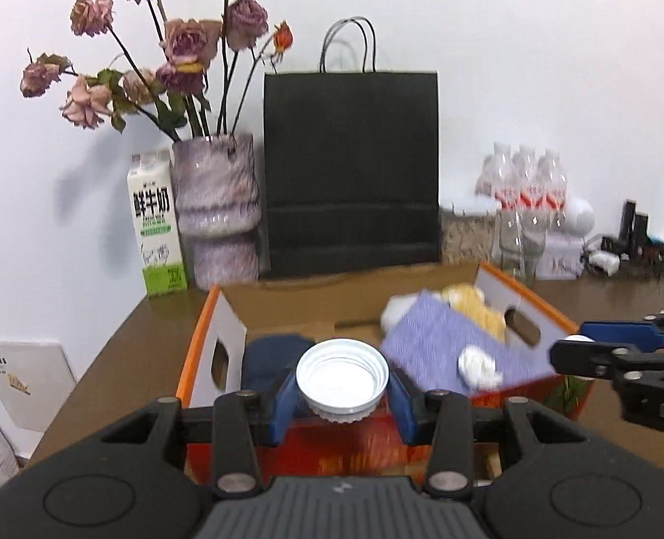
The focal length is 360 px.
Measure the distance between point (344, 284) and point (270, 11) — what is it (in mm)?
487

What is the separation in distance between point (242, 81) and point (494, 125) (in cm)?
45.8

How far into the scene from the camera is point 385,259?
1.803 feet

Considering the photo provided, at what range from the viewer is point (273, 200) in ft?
1.68

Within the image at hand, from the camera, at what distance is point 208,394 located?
0.25m

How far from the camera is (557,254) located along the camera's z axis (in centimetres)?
54.4

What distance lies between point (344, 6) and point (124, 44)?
407 millimetres

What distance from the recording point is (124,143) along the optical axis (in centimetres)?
56.3

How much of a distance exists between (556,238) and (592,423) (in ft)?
1.41

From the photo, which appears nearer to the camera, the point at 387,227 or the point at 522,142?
the point at 387,227

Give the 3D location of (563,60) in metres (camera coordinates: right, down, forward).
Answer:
(0.470, -0.441, 0.541)

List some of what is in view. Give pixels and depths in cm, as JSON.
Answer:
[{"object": "yellow plush toy", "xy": [472, 303], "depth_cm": 36.2}, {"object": "milk carton", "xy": [155, 220], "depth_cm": 52.1}, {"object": "purple cloth", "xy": [444, 342], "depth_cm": 30.3}, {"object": "red cardboard box", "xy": [201, 331], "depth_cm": 29.7}, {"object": "white wad", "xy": [481, 371], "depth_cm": 27.4}, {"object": "dark blue pouch", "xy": [269, 357], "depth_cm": 32.3}]

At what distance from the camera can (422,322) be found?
30.9 cm

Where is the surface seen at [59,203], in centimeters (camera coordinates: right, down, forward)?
(-56.4, -14.4, 58.5)

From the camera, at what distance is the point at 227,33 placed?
36.8 cm

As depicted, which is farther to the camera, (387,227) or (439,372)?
(387,227)

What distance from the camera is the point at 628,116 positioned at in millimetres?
579

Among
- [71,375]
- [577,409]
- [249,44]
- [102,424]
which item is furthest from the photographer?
[71,375]
